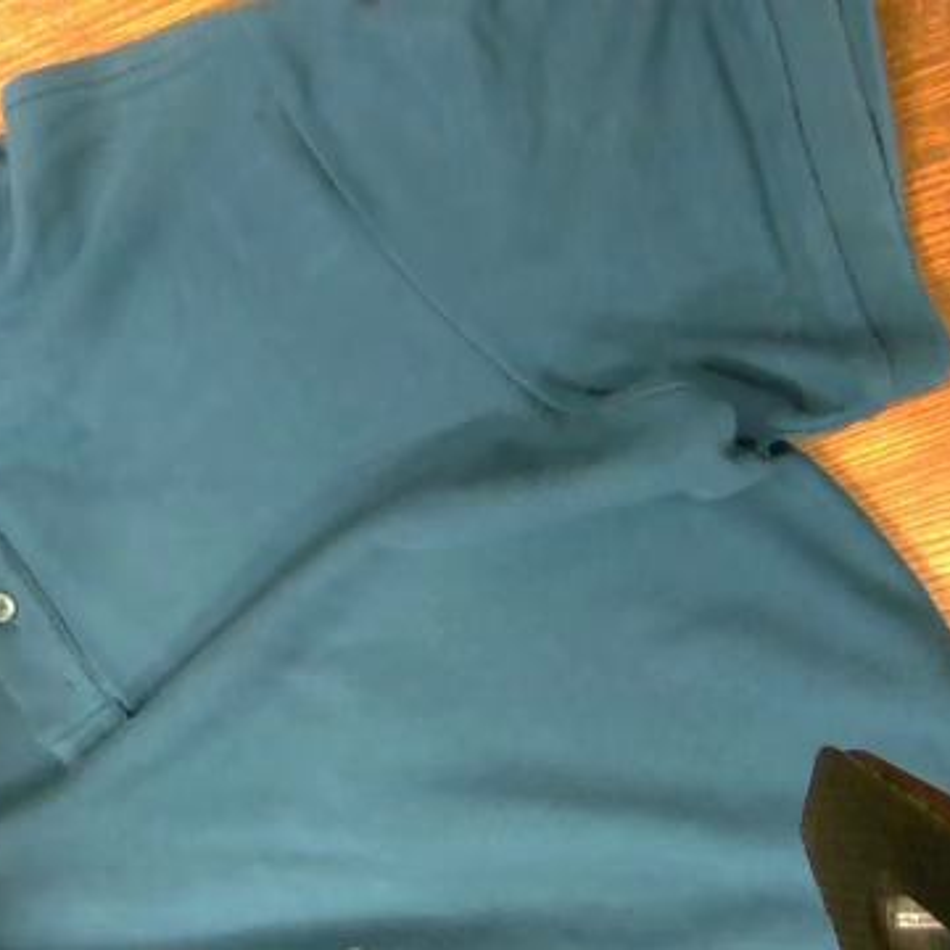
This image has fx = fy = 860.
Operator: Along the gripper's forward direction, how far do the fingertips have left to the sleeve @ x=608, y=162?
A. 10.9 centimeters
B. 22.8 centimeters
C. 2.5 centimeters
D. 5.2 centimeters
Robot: B. 22.8 centimeters
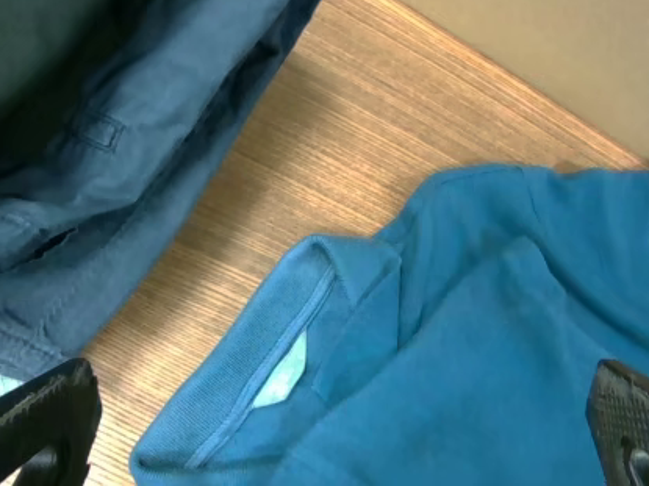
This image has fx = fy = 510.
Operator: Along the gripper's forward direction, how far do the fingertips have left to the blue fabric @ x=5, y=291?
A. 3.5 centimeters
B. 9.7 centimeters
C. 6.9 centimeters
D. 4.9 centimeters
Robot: B. 9.7 centimeters
